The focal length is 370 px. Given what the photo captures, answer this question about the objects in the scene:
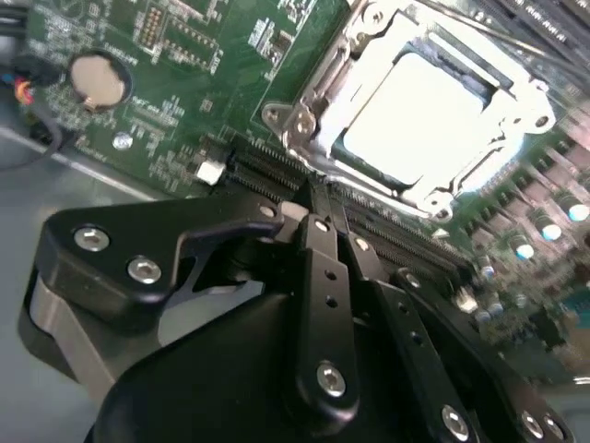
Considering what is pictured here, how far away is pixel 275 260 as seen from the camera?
0.111 metres

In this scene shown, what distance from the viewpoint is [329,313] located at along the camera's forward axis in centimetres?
7.8

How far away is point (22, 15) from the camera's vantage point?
5.70 inches

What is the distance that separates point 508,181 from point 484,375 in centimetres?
10.7

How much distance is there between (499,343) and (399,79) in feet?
0.630

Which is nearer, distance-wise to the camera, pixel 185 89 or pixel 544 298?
pixel 185 89

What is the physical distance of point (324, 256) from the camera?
0.100 meters

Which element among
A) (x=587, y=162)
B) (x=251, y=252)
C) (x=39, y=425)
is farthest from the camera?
(x=39, y=425)

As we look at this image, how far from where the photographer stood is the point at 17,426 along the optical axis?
28.5 cm

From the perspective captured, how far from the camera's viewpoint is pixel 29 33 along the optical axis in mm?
138

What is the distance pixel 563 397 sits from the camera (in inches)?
7.17

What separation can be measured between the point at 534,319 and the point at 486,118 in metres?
0.142

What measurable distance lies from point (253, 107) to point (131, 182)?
0.071 metres

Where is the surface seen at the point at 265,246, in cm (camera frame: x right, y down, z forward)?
(-0.8, 0.8, 10.8)

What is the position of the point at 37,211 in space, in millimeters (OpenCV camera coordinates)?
(-106, -3, 149)

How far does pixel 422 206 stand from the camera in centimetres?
16.9

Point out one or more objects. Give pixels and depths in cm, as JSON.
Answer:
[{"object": "lowered cpu cover", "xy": [318, 88], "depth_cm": 13.9}]

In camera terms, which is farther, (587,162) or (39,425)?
(39,425)
